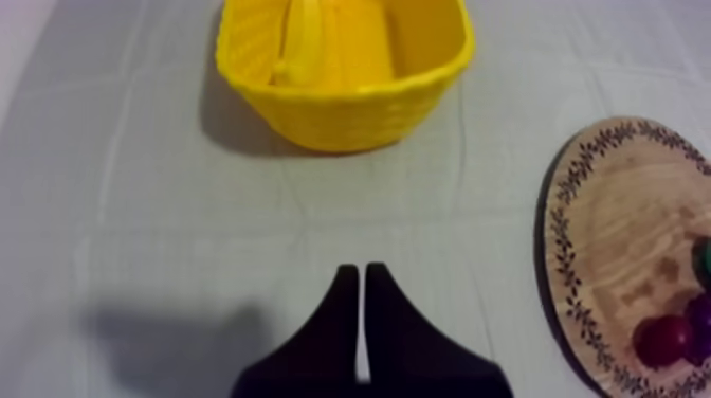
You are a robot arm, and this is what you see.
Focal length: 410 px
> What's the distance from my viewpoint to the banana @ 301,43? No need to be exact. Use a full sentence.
By my estimate, the banana @ 301,43 is 397 mm from the camera.
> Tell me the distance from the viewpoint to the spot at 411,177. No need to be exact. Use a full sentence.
The spot at 411,177 lies at roughly 370 mm from the camera.
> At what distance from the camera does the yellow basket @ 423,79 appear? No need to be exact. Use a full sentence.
Looking through the camera, the yellow basket @ 423,79 is about 263 mm away.
